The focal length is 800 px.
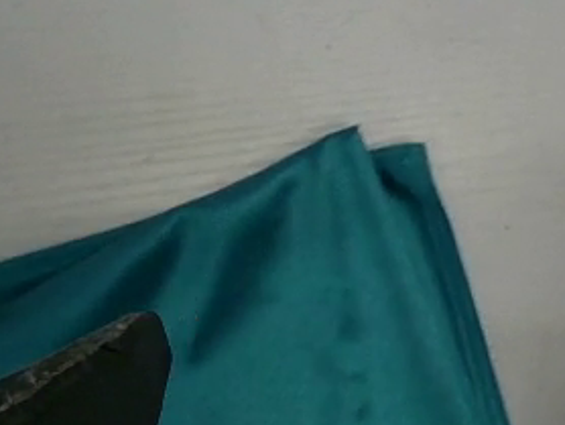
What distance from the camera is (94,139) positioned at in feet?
0.94

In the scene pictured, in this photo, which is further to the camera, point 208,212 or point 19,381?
point 208,212

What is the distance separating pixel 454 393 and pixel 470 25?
0.477ft

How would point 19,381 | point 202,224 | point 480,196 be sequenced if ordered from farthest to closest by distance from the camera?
point 480,196, point 202,224, point 19,381

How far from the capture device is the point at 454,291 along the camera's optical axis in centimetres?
30.6

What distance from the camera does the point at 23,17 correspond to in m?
0.28

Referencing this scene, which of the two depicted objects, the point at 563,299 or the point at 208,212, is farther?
the point at 563,299

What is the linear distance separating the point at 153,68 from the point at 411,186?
102mm

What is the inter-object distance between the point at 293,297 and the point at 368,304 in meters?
0.03

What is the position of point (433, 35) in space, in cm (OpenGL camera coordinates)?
(5.9, 6.9, -30.8)

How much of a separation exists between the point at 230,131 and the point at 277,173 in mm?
22

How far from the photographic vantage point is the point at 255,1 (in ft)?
0.97

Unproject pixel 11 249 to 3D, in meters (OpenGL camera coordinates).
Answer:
(-0.088, -0.012, -0.279)

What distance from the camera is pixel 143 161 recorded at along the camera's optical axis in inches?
11.32

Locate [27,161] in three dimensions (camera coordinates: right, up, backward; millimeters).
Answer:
(-83, 17, -281)

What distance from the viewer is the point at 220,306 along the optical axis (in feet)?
0.95

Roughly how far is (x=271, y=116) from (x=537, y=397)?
154mm

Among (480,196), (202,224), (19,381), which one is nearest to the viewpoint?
(19,381)

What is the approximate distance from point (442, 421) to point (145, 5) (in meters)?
0.19

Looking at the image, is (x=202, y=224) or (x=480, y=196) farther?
(x=480, y=196)

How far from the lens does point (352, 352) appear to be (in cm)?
29.8

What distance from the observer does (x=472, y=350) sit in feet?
1.01

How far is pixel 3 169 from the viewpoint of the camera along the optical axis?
0.28m
